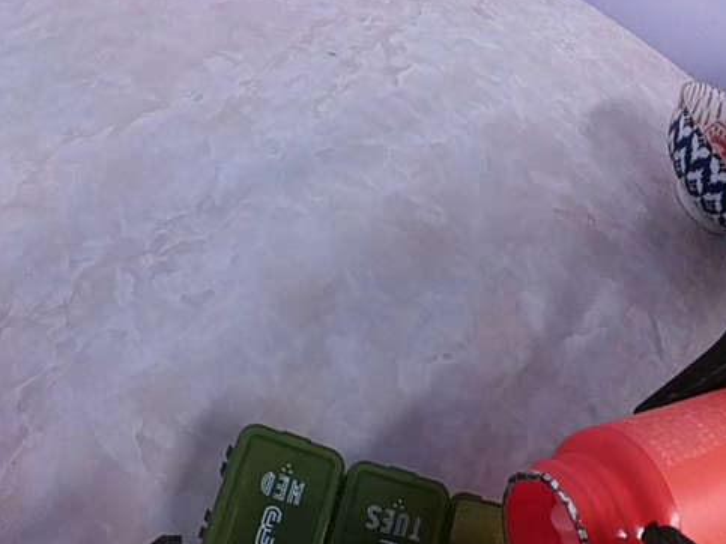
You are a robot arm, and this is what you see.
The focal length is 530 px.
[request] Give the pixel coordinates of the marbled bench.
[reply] [302, 169]
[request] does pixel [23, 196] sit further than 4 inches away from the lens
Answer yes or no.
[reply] yes
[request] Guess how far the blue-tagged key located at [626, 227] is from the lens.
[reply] can't see any blue-tagged key
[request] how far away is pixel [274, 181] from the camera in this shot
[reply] approx. 8.6 inches
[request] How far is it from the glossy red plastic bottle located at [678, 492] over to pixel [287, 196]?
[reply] approx. 6.9 inches
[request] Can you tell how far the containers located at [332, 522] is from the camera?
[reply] approx. 4.8 inches
